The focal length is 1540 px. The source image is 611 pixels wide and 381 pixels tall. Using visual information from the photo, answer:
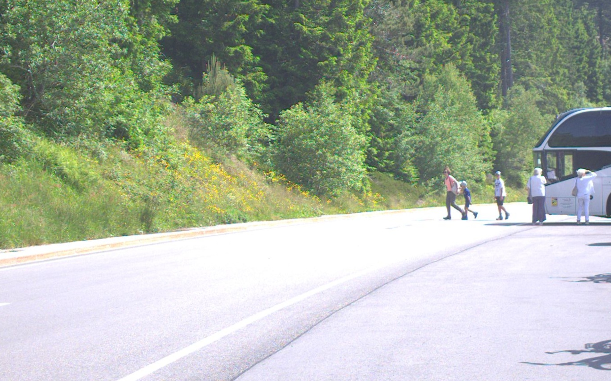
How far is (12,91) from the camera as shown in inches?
1513

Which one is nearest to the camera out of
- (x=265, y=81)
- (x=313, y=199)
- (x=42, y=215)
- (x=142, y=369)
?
(x=142, y=369)

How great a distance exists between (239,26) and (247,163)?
11.3 m

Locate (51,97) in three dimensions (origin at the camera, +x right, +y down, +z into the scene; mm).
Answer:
(-7384, -2687, 44919)

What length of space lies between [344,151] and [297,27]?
10.2 meters

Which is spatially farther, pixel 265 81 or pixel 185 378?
pixel 265 81

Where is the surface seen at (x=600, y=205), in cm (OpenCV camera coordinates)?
(842, 43, 4381)

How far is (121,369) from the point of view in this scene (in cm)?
1147

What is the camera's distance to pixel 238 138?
58841mm

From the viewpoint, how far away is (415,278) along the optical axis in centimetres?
2041

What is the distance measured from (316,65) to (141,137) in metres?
23.3

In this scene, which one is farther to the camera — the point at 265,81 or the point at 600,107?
the point at 265,81

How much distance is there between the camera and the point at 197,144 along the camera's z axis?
54251mm

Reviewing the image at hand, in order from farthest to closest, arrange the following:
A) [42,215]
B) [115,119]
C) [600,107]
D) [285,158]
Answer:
1. [285,158]
2. [115,119]
3. [600,107]
4. [42,215]

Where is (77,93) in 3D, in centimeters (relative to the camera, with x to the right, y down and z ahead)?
(-681, -287, 4611)

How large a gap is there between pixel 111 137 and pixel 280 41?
2541cm

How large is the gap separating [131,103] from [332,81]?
24.8m

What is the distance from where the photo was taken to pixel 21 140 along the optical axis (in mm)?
39113

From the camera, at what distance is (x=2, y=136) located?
39309 millimetres

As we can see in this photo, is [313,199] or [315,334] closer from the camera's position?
[315,334]

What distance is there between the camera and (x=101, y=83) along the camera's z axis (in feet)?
150

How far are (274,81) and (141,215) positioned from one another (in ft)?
96.8

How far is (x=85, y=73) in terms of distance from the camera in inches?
1678
